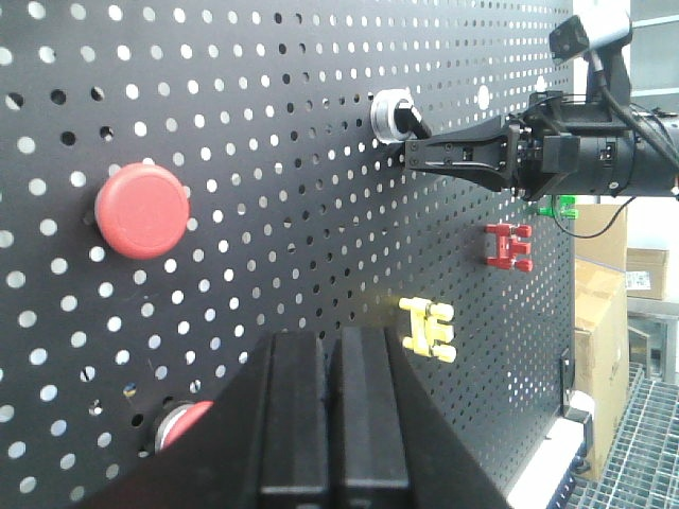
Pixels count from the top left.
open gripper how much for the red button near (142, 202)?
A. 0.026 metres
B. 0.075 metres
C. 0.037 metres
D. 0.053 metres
C.
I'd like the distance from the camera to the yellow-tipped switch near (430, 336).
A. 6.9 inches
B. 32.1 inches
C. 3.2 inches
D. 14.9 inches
D.
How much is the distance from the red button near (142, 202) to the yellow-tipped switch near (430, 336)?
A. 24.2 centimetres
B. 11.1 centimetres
A.
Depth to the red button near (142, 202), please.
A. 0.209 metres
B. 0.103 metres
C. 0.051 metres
A.
